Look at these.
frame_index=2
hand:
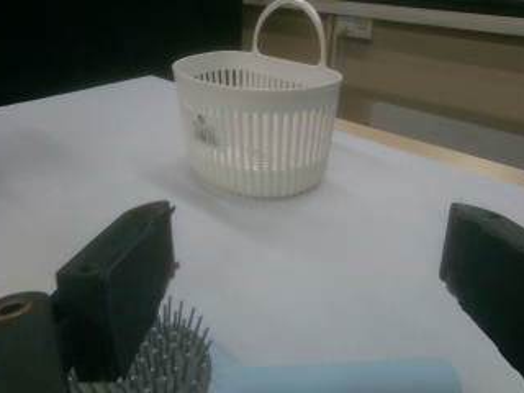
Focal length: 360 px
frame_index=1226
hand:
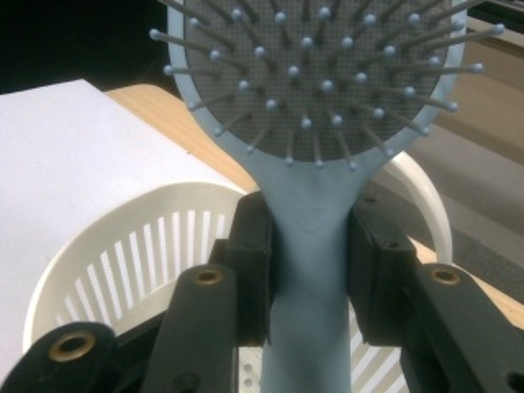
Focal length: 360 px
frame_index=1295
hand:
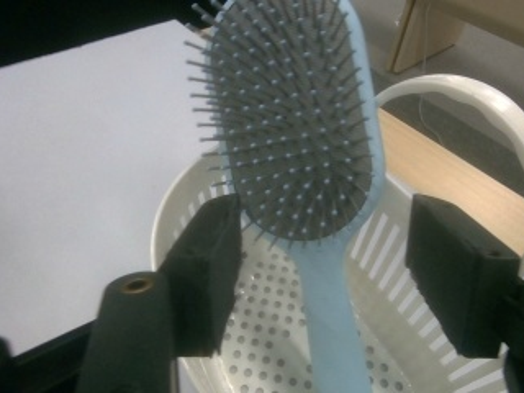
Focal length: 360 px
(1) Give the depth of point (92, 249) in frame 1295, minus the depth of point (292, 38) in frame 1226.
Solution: 7.1 inches
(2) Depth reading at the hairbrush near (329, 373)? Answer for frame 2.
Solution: Approximately 7.3 inches
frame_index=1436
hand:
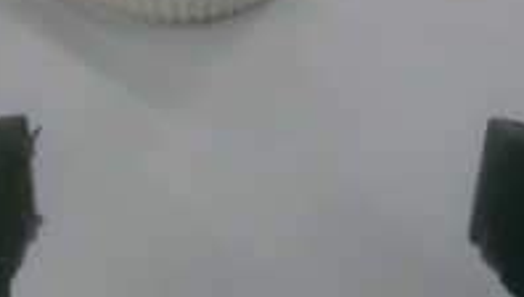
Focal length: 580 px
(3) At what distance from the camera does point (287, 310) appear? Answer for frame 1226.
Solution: Approximately 3.6 inches
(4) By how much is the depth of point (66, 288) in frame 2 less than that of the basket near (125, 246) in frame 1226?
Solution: 4.3 inches
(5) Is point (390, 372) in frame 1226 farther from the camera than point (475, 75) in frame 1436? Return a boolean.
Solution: False
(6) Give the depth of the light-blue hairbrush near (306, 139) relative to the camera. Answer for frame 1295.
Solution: Approximately 4.4 inches
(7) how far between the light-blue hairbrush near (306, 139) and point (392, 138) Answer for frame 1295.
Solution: Approximately 11.4 inches
